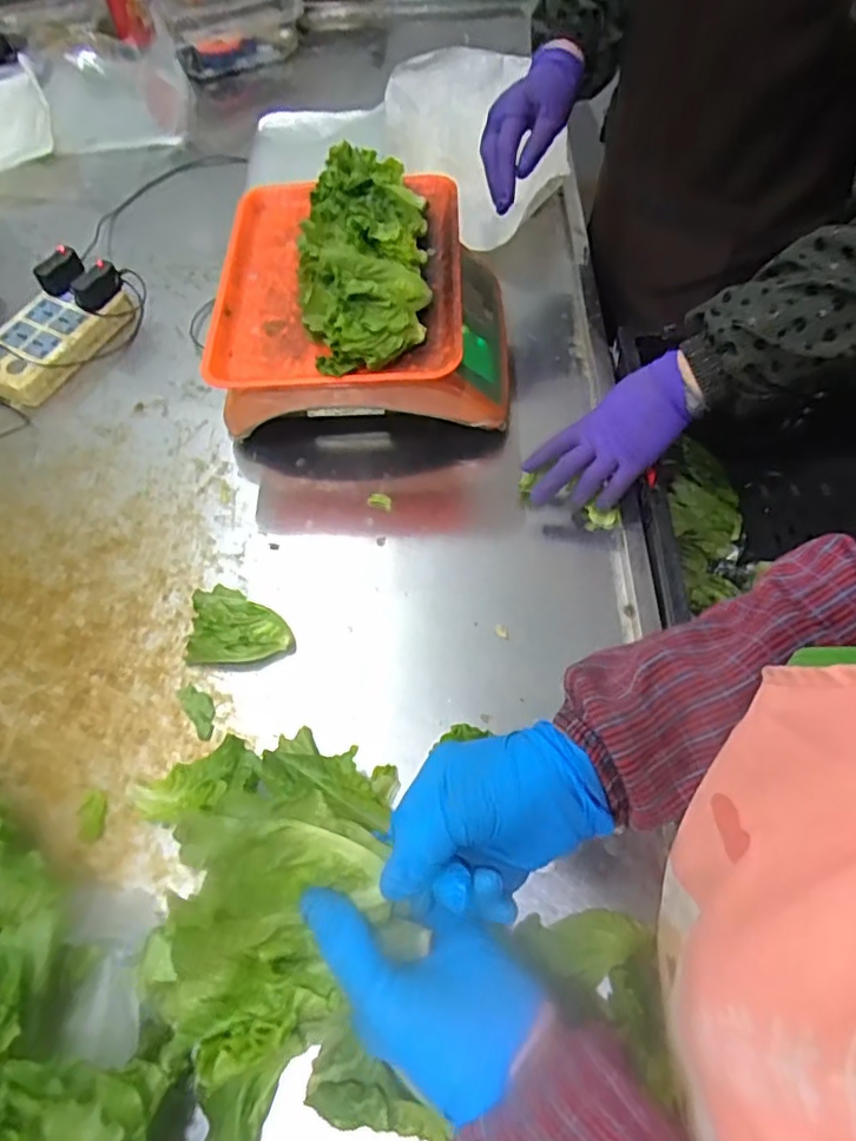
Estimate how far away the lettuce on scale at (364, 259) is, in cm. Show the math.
Endpoints: (343, 141), (357, 373)
Actual span ≈ 21.5 cm
Span in the image = √((357 − 343)² + (373 − 141)²) = 232 px
Focal length ≈ 670 px
Depth = focal length × actual span ÷ span in the image = 670 × 21.5 ÷ 232 = 62.1 cm
